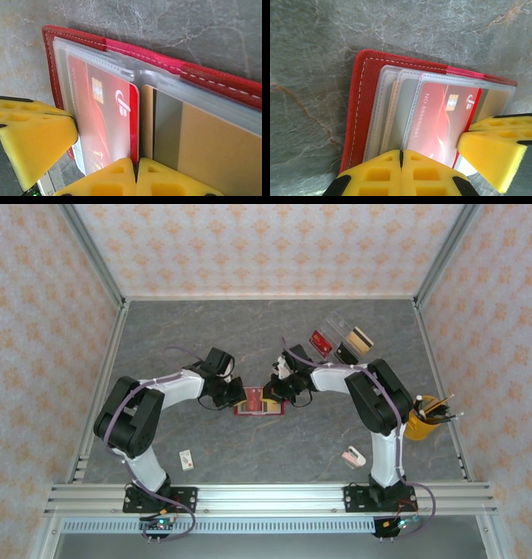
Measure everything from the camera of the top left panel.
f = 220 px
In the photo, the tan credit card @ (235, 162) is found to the right of the gripper.
